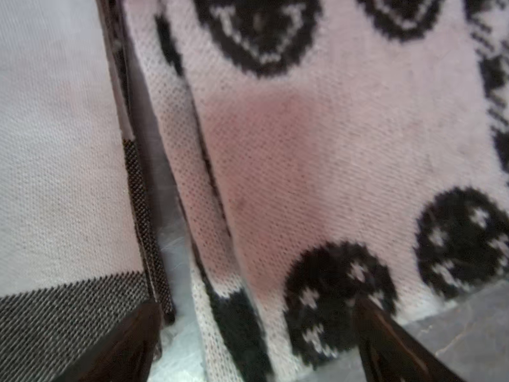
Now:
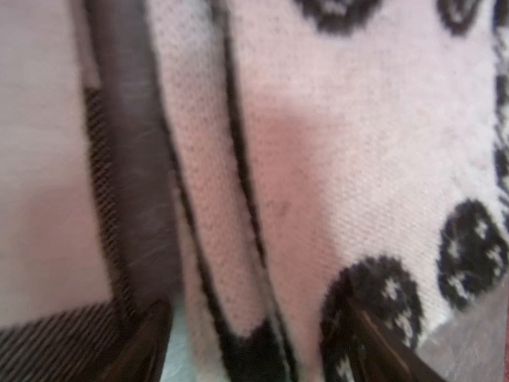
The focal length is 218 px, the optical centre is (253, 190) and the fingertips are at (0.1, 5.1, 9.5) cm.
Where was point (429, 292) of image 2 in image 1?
[405, 277]
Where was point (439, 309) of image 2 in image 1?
[420, 295]
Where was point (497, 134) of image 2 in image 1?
[494, 117]
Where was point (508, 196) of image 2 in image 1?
out of view
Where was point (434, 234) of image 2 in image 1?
[409, 223]
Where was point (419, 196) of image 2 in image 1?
[382, 189]
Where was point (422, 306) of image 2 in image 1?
[397, 290]
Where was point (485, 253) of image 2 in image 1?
[485, 242]
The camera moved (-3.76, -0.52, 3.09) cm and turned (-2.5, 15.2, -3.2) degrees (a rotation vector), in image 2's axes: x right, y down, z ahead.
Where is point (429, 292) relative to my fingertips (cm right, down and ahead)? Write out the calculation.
Same point in image 1: (405, 277)
Lens distortion: small
With the camera's turn undone = (405, 277) rotated by (2.5, -15.2, 3.2) degrees = (326, 262)
Parallax in x = 326 - 429 = -103 px
Pixels from centre = 326 - 253 = 73 px
Depth = (focal length * move right - pixels from centre * move ahead) / parallax = (218 * (-3.76) - 73 * 3.09) / (-103) = (-819.68 - 225.57) / (-103) = -1045.25 / (-103) = 10.1 cm
Right of the camera ~ 8.1 cm
Down from the camera ~ 4.4 cm
From the fingertips = (right, down, depth) - fingertips = (8.1, 4.4, 10.1) - (0.1, 5.1, 9.5) = (8.0, -0.7, 0.6) cm
If I closed now, would that point be between the fingertips? no
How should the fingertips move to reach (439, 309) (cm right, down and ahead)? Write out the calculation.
Same point in image 1: (420, 295)
Lens distortion: small
With the camera's turn undone = (420, 295) rotated by (2.5, -15.2, 3.2) degrees = (336, 276)
Parallax in x = 336 - 439 = -103 px
Pixels from centre = 336 - 253 = 83 px
Depth = (focal length * move right - pixels from centre * move ahead) / parallax = (218 * (-3.76) - 83 * 3.09) / (-103) = (-819.68 - 256.47) / (-103) = -1076.15 / (-103) = 10.4 cm
Right of the camera ~ 8.9 cm
Down from the camera ~ 5.3 cm
From the fingertips = (right, down, depth) - fingertips = (8.9, 5.3, 10.4) - (0.1, 5.1, 9.5) = (8.8, 0.2, 0.9) cm
If I closed now, would that point be between the fingertips? no
